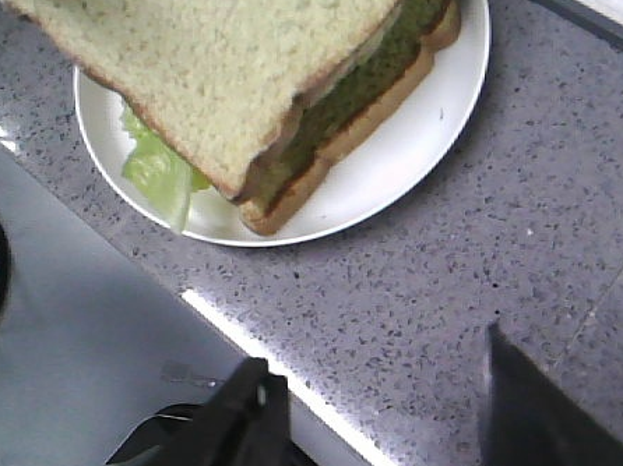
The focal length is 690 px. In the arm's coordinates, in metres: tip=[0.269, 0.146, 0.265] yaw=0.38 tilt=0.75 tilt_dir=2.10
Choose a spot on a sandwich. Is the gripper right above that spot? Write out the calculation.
Sandwich: at (261, 27)
Where the gripper would land: (438, 452)
Gap right in the image ≈ -0.050 m
Gap up in the image ≈ 0.137 m
Image right, in the arm's axes = (cos(yaw), sin(yaw)) = (cos(0.38), sin(0.38)) = (0.929, 0.371)
Image up, in the arm's axes = (-sin(yaw), cos(yaw)) = (-0.371, 0.929)
Move = gap right × image right + gap up × image up = -0.050 × (0.929, 0.371) + 0.137 × (-0.371, 0.929) = (-0.097, 0.109) m
Goal = tip + move = (0.269, 0.146) + (-0.097, 0.109) = (0.172, 0.255) m
Distance to move = √((-0.097)² + 0.109²) = 0.146 m
Lined up (within 0.02 m)? 0.146 ≥ 0.02, so no
